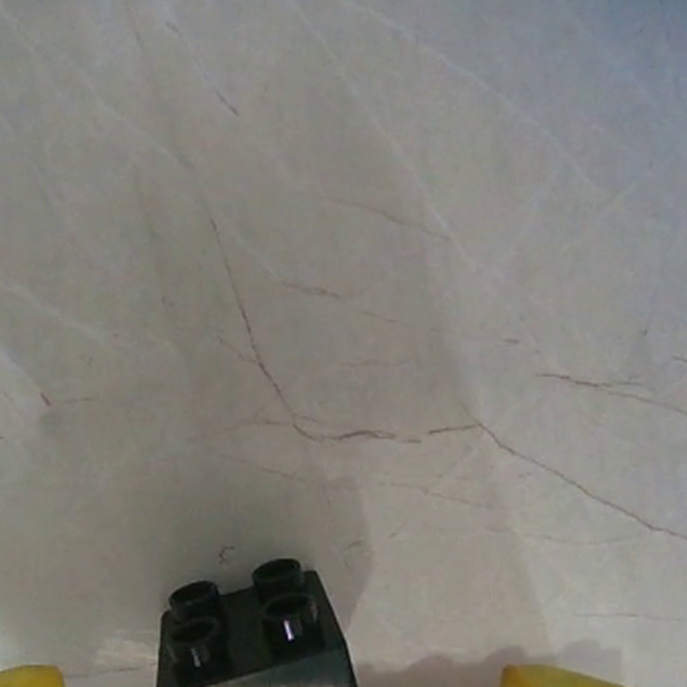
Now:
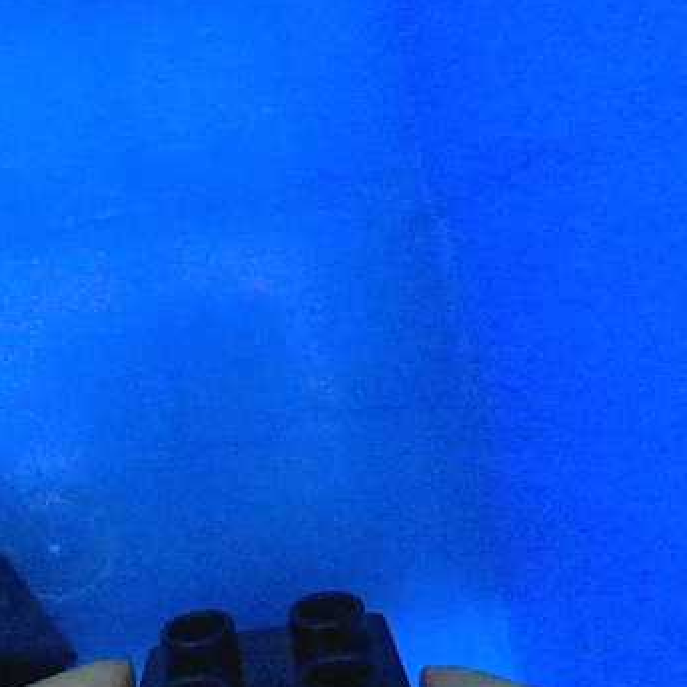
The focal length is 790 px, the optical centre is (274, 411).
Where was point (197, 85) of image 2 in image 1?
out of view
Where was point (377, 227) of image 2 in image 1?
out of view
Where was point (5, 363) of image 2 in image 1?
out of view
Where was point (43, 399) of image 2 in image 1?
out of view
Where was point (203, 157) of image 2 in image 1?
out of view
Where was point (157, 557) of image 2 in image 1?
out of view
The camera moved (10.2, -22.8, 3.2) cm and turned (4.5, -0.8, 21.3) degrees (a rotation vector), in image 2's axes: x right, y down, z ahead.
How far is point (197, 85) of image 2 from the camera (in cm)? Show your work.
Match in image 1: out of view, so can't triangulate
Depth by eye ≈ 11.0 cm
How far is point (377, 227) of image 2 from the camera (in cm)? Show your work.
Match in image 1: out of view, so can't triangulate
Depth by eye ≈ 11.5 cm
